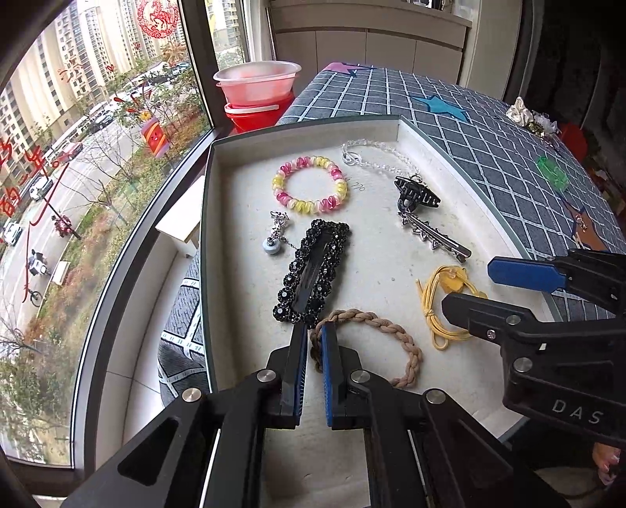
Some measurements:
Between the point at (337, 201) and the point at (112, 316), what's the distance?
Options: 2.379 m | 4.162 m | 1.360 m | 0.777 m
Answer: 0.777 m
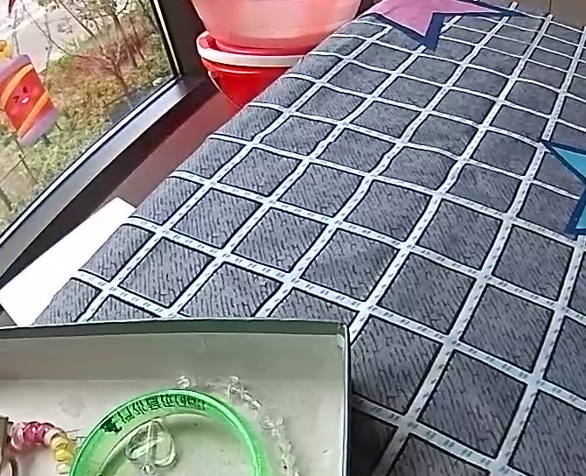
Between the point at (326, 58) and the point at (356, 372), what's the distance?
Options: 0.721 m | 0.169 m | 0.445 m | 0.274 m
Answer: 0.274 m
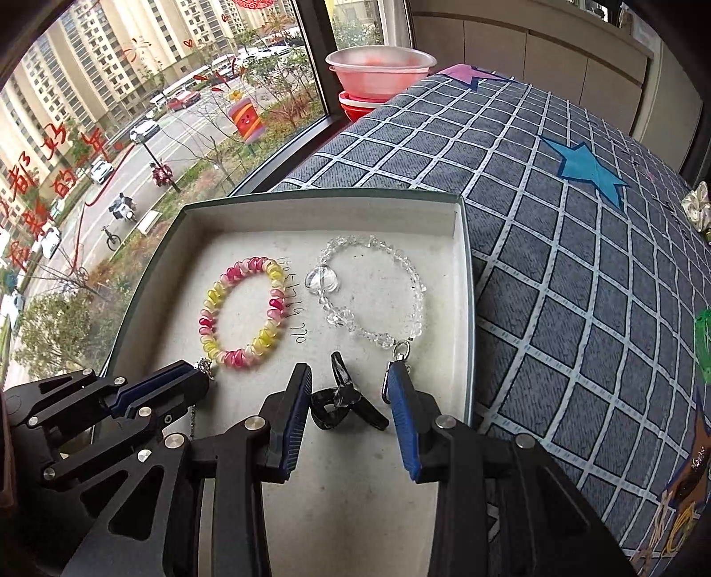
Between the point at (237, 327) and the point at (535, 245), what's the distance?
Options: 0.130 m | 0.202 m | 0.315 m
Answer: 0.202 m
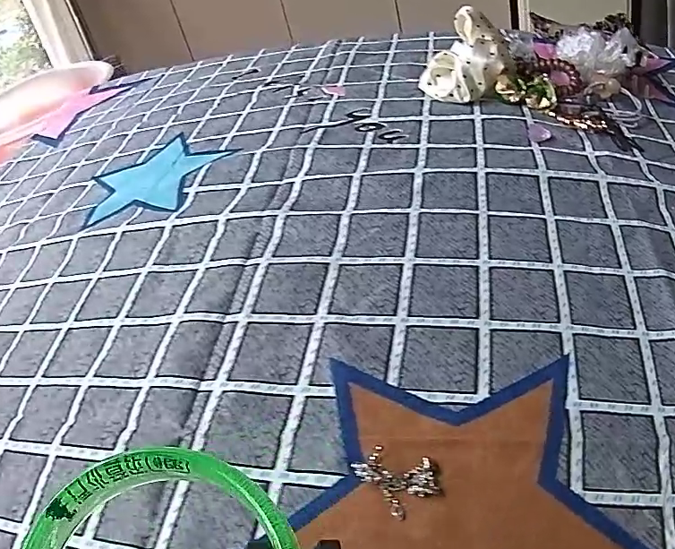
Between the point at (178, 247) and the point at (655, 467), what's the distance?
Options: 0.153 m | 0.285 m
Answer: 0.285 m
